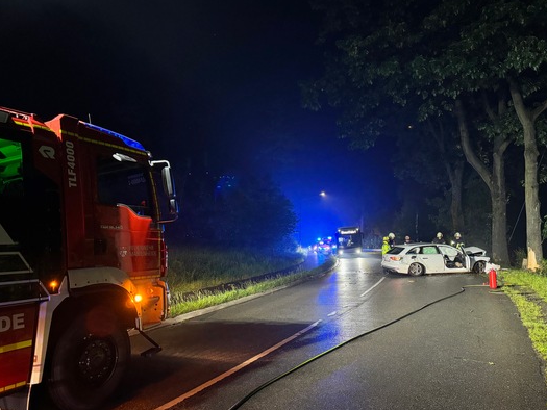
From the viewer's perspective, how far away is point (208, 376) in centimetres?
598

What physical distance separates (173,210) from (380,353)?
3728 millimetres

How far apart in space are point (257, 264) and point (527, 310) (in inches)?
615

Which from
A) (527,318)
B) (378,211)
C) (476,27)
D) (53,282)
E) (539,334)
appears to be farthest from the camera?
(378,211)

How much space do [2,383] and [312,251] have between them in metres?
46.0

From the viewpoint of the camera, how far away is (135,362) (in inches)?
265

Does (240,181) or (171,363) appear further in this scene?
(240,181)

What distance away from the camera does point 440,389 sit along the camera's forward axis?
537cm

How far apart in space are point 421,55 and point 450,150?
14535 mm

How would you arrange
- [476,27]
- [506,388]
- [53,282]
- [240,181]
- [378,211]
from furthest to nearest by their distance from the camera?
[378,211] > [240,181] > [476,27] > [506,388] > [53,282]

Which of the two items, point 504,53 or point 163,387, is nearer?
point 163,387

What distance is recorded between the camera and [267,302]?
1285 centimetres

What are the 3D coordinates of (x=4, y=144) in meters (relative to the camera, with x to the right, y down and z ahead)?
(-2.60, -0.59, 4.52)

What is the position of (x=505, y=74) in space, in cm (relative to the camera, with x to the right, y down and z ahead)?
(930, -523, 1879)

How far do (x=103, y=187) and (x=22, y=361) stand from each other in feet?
6.75

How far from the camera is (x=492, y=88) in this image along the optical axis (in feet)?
71.7

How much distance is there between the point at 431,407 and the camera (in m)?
4.83

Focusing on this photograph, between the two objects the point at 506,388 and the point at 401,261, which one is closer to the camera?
the point at 506,388

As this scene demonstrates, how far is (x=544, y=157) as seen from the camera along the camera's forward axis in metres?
25.2

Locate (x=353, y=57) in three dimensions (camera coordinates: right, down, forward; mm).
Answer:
(3675, -6754, 21489)

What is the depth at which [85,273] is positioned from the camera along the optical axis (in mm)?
4925

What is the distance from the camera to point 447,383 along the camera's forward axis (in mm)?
5596

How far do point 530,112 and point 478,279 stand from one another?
7842mm
